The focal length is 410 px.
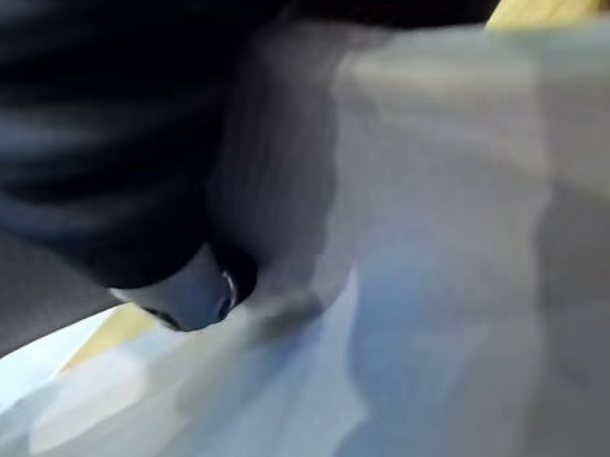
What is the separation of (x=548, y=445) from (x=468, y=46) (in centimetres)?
7.9

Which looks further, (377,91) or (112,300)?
(112,300)

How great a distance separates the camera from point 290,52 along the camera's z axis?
0.233 ft

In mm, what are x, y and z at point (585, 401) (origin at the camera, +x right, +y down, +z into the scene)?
(52, 32, 75)

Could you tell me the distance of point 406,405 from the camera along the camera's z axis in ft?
0.276

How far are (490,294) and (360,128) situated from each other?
0.047 metres

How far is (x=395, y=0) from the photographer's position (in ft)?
0.229

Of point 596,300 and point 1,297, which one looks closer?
point 596,300

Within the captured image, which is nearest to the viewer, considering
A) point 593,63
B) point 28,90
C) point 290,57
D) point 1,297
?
point 28,90

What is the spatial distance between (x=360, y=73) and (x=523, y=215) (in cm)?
4.9

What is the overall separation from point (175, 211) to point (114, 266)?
15mm

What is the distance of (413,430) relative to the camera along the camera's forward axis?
0.080 meters

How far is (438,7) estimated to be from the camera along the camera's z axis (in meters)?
0.072

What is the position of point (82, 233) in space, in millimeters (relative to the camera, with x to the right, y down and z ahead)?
(-34, 1, 63)

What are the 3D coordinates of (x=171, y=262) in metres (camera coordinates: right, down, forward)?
(-0.025, 0.007, 0.078)

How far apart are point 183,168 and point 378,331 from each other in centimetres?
5.8

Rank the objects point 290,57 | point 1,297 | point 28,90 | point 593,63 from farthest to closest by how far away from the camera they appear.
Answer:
point 1,297
point 593,63
point 290,57
point 28,90

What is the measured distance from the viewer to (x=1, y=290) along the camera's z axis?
11.2cm

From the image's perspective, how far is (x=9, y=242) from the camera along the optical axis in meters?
0.100

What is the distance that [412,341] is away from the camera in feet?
0.301

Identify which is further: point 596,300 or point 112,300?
point 112,300

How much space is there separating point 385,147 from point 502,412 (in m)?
0.058

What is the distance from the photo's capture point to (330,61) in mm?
76
